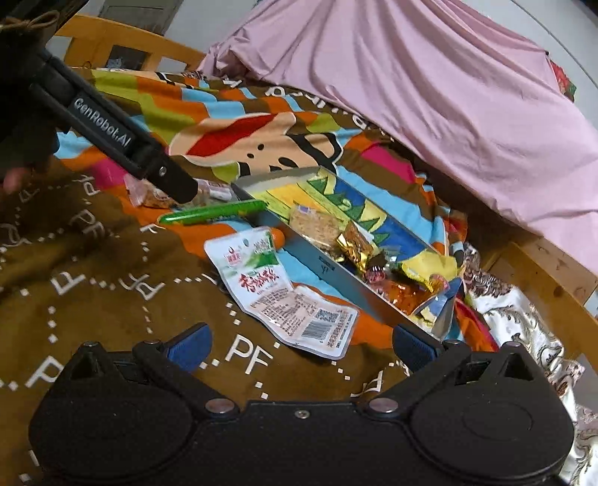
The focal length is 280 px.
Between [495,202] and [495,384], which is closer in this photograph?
[495,384]

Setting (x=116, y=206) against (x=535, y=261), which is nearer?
(x=116, y=206)

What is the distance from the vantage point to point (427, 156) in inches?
25.87

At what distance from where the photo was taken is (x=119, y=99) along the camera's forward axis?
29.9cm

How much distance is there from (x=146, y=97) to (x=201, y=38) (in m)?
1.026

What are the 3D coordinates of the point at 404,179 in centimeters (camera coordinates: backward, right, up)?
(-61.7, 24.1, 18.5)

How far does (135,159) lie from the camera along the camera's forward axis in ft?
0.378

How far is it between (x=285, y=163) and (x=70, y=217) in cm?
44.1

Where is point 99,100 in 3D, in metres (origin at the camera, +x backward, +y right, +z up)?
(-0.087, -0.093, 0.072)

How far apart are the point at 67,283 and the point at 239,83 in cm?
75.5

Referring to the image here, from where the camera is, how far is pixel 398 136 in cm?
67.2

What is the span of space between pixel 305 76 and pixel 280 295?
781 millimetres

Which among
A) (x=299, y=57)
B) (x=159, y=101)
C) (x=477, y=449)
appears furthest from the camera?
(x=299, y=57)

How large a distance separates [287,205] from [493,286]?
43.5 centimetres

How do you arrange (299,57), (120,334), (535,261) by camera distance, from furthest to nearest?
1. (299,57)
2. (535,261)
3. (120,334)

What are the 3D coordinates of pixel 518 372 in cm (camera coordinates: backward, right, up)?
(-6.5, 7.1, -3.8)

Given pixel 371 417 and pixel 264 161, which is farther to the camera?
pixel 264 161

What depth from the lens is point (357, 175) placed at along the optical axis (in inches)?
23.32

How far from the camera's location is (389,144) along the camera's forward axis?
679mm

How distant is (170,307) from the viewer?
0.183m

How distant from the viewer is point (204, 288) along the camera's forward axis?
0.218 metres

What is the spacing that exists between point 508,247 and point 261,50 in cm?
97.8

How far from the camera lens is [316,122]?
0.613 meters
